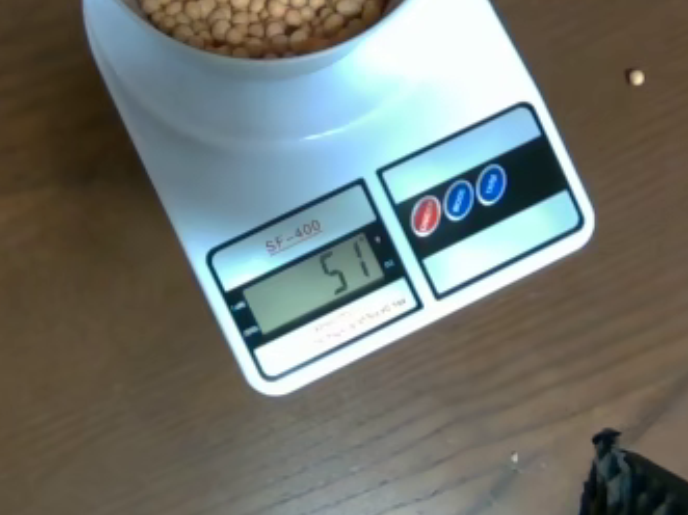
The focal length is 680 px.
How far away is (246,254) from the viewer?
0.833 feet

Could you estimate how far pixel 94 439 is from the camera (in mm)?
259

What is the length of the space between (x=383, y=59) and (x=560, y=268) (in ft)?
0.372

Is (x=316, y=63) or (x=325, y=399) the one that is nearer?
(x=316, y=63)

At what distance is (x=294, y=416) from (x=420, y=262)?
7.9cm

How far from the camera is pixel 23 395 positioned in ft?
0.847

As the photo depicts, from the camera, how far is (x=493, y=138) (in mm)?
271

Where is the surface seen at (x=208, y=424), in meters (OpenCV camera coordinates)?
(-0.054, 0.067, 0.265)

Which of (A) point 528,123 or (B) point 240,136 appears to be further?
(A) point 528,123

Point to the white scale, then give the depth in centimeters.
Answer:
[316, 146], 25.9 centimeters

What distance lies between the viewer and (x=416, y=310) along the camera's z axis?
0.869 feet

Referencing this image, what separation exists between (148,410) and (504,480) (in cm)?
14.4

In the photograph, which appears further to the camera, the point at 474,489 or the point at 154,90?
the point at 474,489

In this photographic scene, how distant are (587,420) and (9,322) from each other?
236 mm

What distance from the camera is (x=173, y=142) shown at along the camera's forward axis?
252mm

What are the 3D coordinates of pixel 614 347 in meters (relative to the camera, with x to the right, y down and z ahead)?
(0.109, 0.037, 0.287)

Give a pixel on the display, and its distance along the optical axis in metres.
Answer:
(316, 281), 0.259 metres

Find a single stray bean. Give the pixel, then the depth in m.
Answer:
[634,77], 0.302 m

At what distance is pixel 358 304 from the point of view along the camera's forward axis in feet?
0.857

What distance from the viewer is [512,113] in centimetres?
27.2
